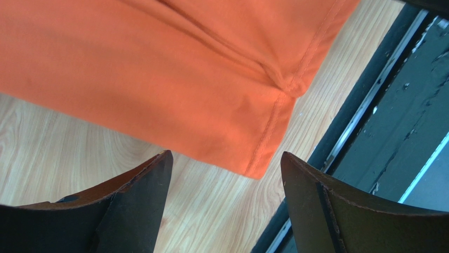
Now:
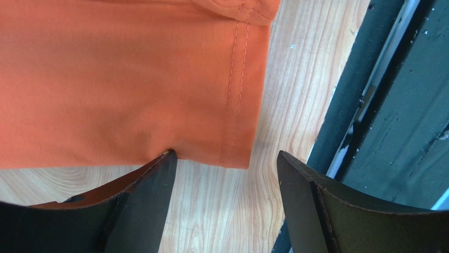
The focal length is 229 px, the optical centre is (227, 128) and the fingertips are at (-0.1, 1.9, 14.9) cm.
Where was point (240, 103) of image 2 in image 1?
[271, 134]
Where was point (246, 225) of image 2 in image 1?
[229, 236]
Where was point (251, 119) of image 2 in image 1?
[274, 146]
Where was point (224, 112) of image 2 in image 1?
[260, 137]
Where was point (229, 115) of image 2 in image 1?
[262, 140]
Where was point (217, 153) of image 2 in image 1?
[245, 164]
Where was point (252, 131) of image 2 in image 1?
[272, 153]
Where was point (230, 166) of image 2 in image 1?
[248, 175]
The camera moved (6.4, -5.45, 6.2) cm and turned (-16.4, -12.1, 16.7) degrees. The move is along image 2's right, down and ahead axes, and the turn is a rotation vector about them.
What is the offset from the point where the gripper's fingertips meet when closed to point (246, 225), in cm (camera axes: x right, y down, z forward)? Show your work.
Same point in image 1: (229, 236)
Lens distortion: small
Corrected for the turn = (229, 236) rotated by (16.4, 12.1, -16.7) degrees = (296, 155)
Parallax in y = 155 - 225 = -70 px
Pixels from centre = 155 - 128 = 27 px
Depth = (focal length × move down - pixels from centre × move ahead) / parallax = (229 × (-5.45) - 27 × 6.2) / (-70) = (-1248.05 - 167.4) / (-70) = -1415.45 / (-70) = 20.2 cm
Right of the camera = (x - centre x) × depth / focal length = (246 - 227) × 20.2 / 229 = 1.7 cm
Down from the camera = (y - centre y) × depth / focal length = (225 - 128) × 20.2 / 229 = 8.6 cm
From the fingertips = (right, down, depth) - fingertips = (1.7, 8.6, 20.2) - (-0.1, 1.9, 14.9) = (1.8, 6.7, 5.3) cm
If I closed now, would that point be between the fingertips? no
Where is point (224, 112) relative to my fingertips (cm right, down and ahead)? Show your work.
Same point in image 1: (260, 137)
Lens distortion: small
Corrected for the turn = (260, 137) rotated by (16.4, 12.1, -16.7) degrees = (305, 51)
Parallax in x = 305 - 224 = 81 px
Pixels from centre = 305 - 227 = 78 px
Depth = (focal length × move right - pixels from centre × move ahead) / parallax = (229 × 6.4 - 78 × 6.2) / 81 = (1465.6 - 483.6) / 81 = 982 / 81 = 12.1 cm
Right of the camera = (x - centre x) × depth / focal length = (224 - 227) × 12.1 / 229 = -0.2 cm
Down from the camera = (y - centre y) × depth / focal length = (112 - 128) × 12.1 / 229 = -0.8 cm
From the fingertips = (right, down, depth) - fingertips = (-0.2, -0.8, 12.1) - (-0.1, 1.9, 14.9) = (-0.1, -2.7, -2.8) cm
If I closed now, would that point be between the fingertips? no
